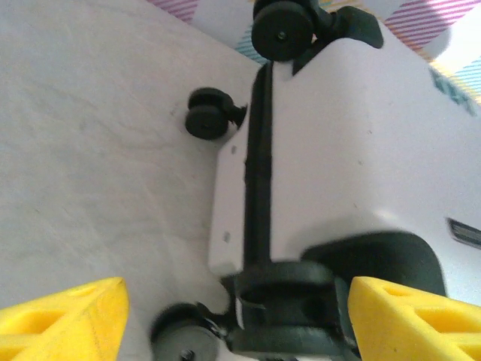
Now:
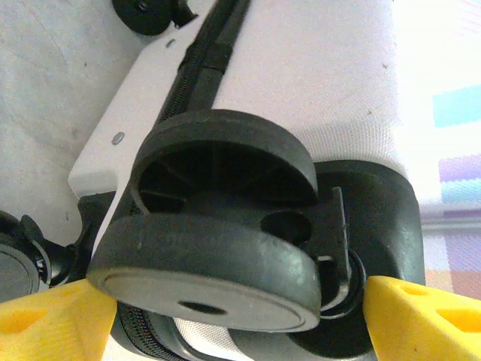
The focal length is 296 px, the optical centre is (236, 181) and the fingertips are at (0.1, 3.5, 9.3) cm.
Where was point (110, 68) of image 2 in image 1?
[207, 171]
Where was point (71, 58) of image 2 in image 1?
[185, 178]
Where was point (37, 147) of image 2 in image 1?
[186, 243]
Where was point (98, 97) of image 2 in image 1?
[207, 195]
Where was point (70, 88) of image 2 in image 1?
[191, 197]
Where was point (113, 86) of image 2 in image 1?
[212, 184]
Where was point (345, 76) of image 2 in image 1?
[338, 176]
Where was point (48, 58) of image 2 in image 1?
[173, 185]
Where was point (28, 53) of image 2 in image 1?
[164, 188]
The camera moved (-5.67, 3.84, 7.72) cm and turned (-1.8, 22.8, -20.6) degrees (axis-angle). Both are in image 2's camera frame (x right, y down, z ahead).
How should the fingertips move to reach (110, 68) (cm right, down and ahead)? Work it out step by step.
Match in image 1: (207, 171)
Lens distortion: small
With the camera's turn undone = (207, 171) rotated by (1.8, -22.8, 20.6) degrees = (87, 126)
Disparity in y = 126 - 68 = 58 px
Pixels from centre = 126 - 181 = -55 px
Depth = (focal length * move down - pixels from centre * move ahead) / disparity = (296 * 3.84 - (-55) * 7.72) / 58 = (1136.64 - (-424.6)) / 58 = 1561.24 / 58 = 26.9 cm
Right of the camera = (x - centre x) * depth / focal length = (110 - 236) * 26.9 / 296 = -11.5 cm
Down from the camera = (y - centre y) * depth / focal length = (68 - 181) * 26.9 / 296 = -10.3 cm
Offset = (right, down, depth) - fingertips = (-11.5, -10.3, 26.9) - (0.1, 3.5, 9.3) = (-11.6, -13.8, 17.6) cm
Between the fingers? no
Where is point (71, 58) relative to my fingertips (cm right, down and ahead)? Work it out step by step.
Match in image 1: (185, 178)
Lens distortion: small
With the camera's turn undone = (185, 178) rotated by (1.8, -22.8, 20.6) degrees = (57, 123)
Disparity in y = 123 - 58 = 65 px
Pixels from centre = 123 - 181 = -58 px
Depth = (focal length * move down - pixels from centre * move ahead) / disparity = (296 * 3.84 - (-58) * 7.72) / 65 = (1136.64 - (-447.76)) / 65 = 1584.4 / 65 = 24.4 cm
Right of the camera: about -13.7 cm
Down from the camera: about -10.3 cm
Offset = (right, down, depth) - fingertips = (-13.7, -10.3, 24.4) - (0.1, 3.5, 9.3) = (-13.8, -13.8, 15.1) cm
Between the fingers? no
